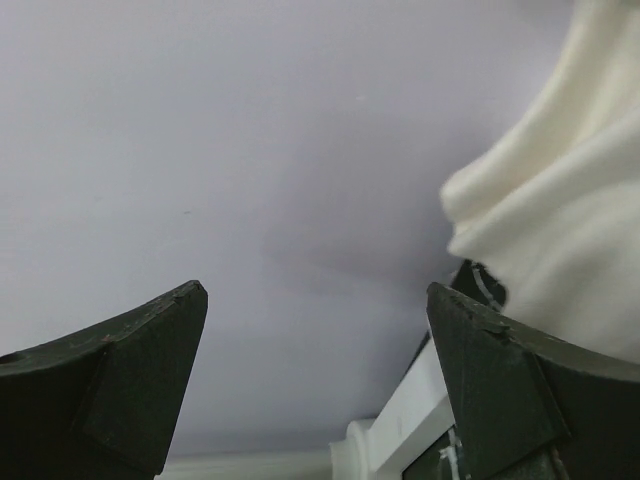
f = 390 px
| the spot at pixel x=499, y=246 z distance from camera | 5.9 in |
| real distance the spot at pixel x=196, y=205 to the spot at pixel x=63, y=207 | 2.2 in |
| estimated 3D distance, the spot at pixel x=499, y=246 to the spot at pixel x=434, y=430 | 4.6 in |
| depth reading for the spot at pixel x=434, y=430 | 8.2 in |
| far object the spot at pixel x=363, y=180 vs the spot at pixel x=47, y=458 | the spot at pixel x=363, y=180 |
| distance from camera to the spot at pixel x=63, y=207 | 6.6 in |
